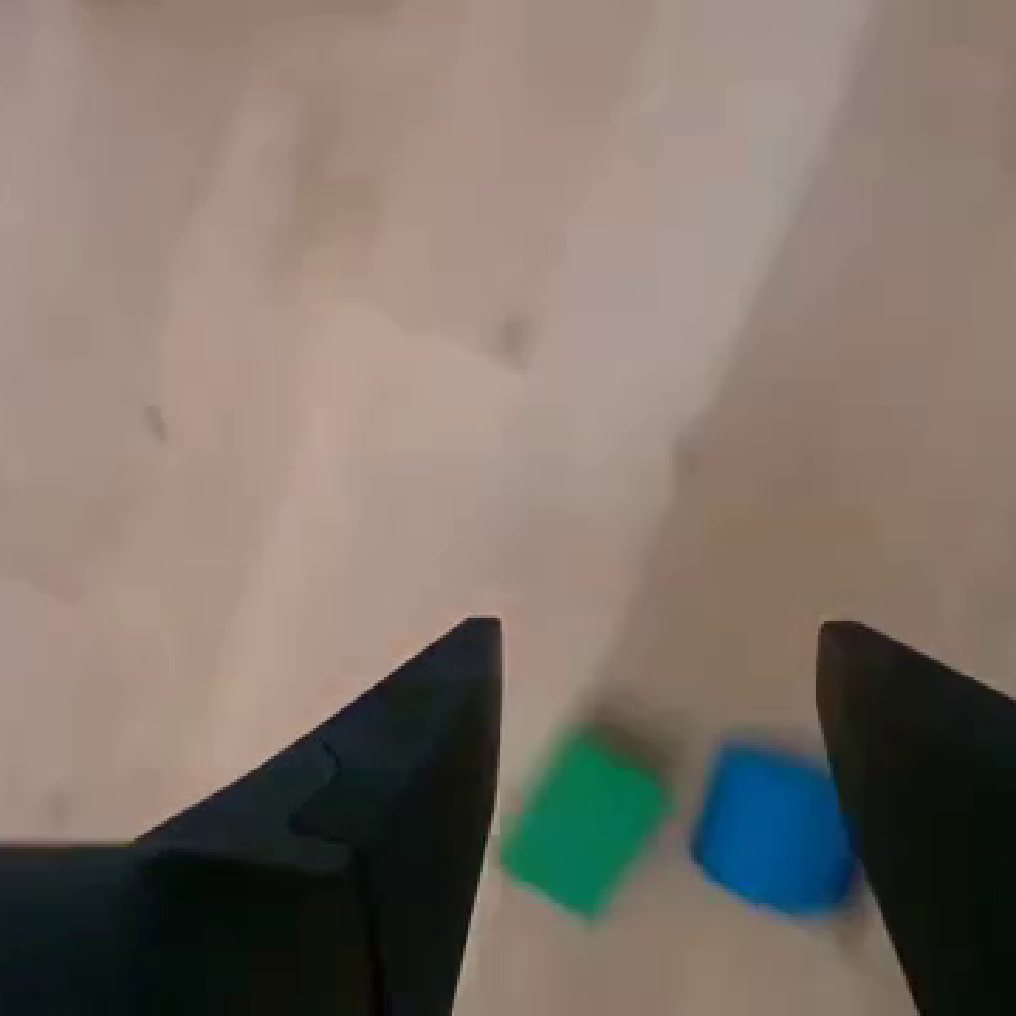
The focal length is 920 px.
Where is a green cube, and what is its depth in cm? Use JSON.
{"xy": [582, 819], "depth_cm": 21.1}
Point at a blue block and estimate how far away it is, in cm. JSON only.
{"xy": [774, 828], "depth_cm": 20.6}
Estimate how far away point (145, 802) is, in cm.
24.7
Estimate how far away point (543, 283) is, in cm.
22.3
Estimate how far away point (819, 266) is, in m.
0.214
